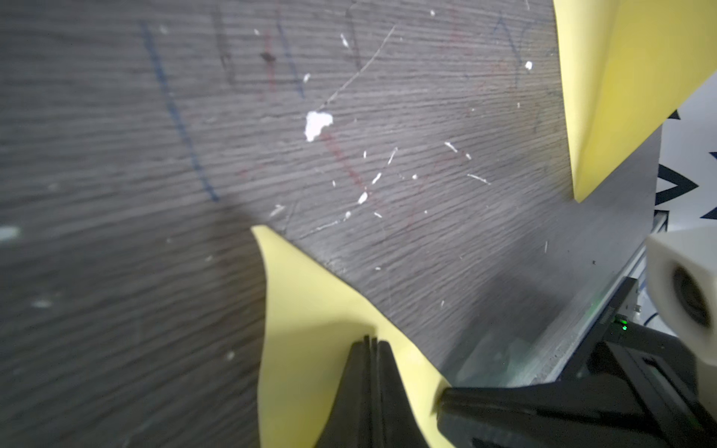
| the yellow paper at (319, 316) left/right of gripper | Left. |
